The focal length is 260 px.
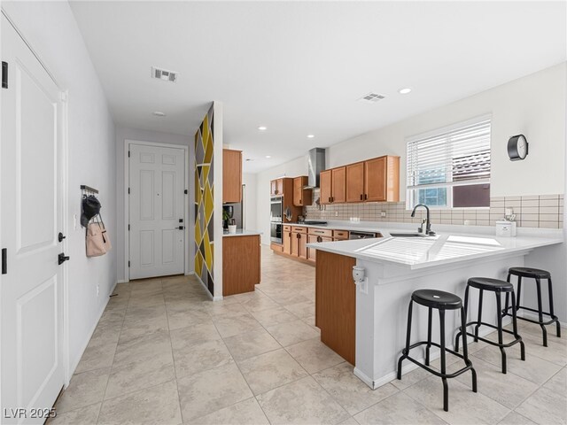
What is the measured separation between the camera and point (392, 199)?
446cm

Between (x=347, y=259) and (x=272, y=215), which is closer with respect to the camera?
(x=347, y=259)

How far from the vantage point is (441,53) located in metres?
2.47

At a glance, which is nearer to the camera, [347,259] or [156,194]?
[347,259]

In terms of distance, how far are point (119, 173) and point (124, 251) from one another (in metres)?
1.34

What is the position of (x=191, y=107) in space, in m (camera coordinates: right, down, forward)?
(-1.30, -1.49, 3.71)

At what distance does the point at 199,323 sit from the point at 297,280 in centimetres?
217

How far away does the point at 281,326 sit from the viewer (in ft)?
9.11

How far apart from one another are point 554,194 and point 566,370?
1.71m

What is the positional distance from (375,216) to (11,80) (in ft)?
16.0

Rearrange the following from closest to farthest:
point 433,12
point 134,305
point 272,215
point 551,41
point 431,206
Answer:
point 433,12 < point 551,41 < point 134,305 < point 431,206 < point 272,215

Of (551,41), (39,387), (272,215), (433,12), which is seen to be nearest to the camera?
(39,387)

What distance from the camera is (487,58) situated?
2.58 m

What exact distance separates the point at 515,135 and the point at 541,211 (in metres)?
0.89

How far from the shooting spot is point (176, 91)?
321 cm

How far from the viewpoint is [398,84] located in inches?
122

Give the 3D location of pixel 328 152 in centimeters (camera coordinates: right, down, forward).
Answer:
(107, -143, 622)

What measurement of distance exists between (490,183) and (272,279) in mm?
3533

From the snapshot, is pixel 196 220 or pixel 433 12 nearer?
pixel 433 12

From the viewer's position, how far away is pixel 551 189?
2.73m

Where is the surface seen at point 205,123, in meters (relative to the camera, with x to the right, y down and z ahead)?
(-1.23, -1.40, 4.10)

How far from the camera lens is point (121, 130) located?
454cm

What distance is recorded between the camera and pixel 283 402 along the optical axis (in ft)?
5.45
